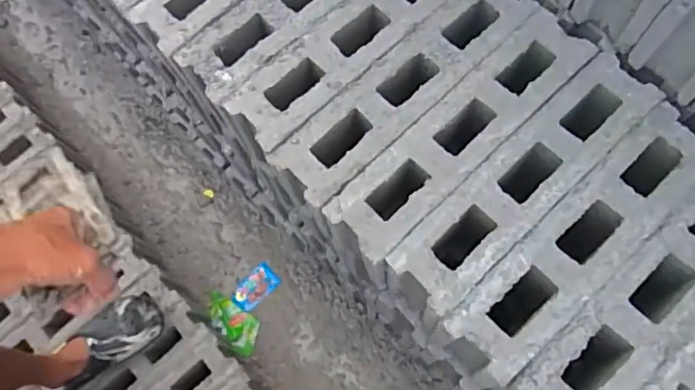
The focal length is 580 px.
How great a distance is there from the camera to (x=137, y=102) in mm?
1706

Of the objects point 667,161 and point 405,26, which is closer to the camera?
point 667,161

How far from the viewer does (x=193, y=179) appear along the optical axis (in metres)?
1.606

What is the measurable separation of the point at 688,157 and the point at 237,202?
3.722 feet

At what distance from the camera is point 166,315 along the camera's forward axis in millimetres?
1215

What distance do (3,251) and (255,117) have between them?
369mm

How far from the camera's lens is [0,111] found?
139.6 cm

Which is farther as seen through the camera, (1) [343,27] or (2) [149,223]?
(2) [149,223]

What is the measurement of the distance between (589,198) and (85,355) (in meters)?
0.945

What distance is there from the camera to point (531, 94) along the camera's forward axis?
739 millimetres

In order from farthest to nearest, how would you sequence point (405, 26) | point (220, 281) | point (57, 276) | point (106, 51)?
point (106, 51) → point (220, 281) → point (405, 26) → point (57, 276)

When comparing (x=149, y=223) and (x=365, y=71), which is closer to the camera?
(x=365, y=71)

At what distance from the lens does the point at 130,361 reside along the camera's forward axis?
1198 mm

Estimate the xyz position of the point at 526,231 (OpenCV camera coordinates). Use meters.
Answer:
(0.211, 0.043, 0.682)

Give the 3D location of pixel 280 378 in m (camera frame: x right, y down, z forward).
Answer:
(-0.163, 0.447, 1.415)

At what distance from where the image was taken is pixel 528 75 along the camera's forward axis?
747mm

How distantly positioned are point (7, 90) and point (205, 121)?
0.610 metres

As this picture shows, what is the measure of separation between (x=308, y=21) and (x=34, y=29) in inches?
56.16

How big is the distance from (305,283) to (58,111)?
3.001 feet

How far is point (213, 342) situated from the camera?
1203mm

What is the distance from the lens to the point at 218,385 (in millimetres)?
1173

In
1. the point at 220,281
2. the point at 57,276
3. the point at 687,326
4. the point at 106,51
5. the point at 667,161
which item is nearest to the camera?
the point at 57,276

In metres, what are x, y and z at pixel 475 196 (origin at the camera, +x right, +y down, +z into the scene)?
(0.156, 0.002, 0.704)
